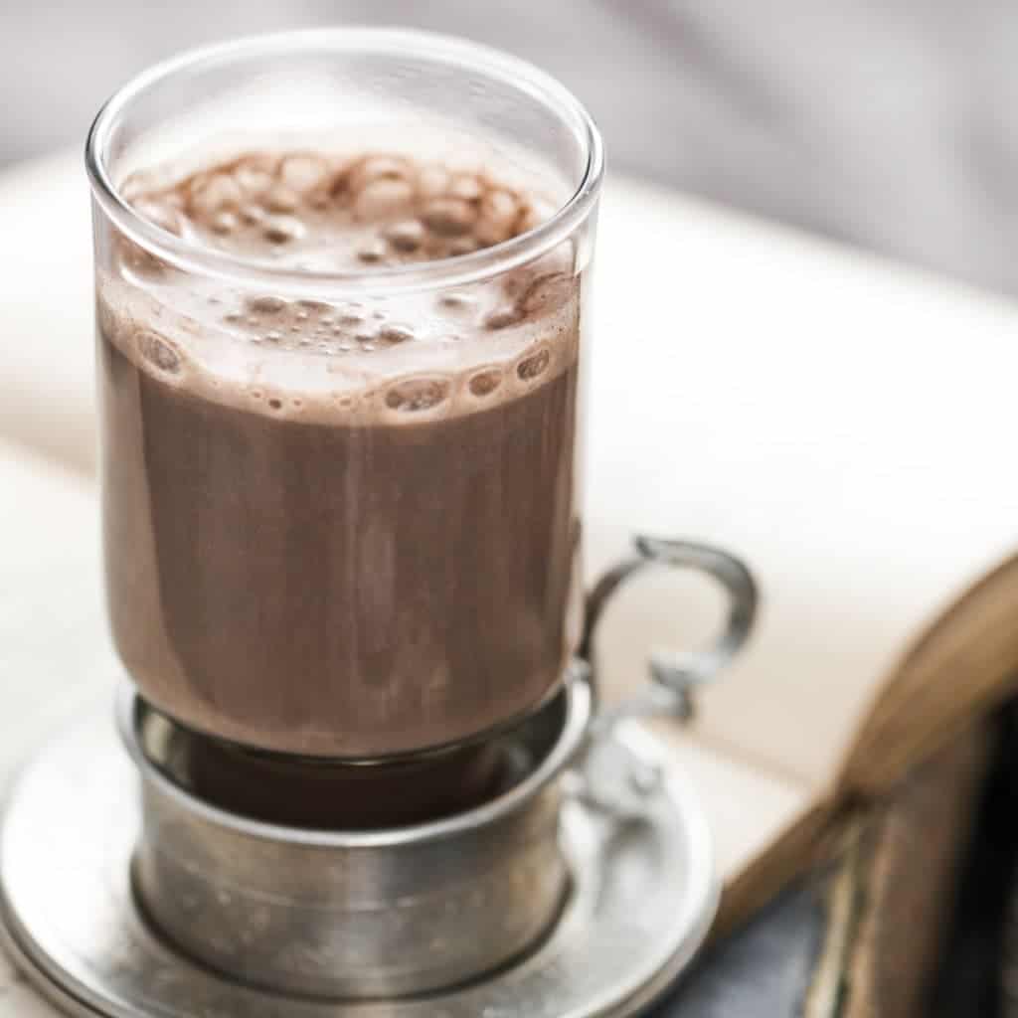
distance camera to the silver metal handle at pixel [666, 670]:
0.48m
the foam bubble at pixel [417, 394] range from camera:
0.41m
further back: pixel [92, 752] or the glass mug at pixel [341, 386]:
Pixel [92, 752]
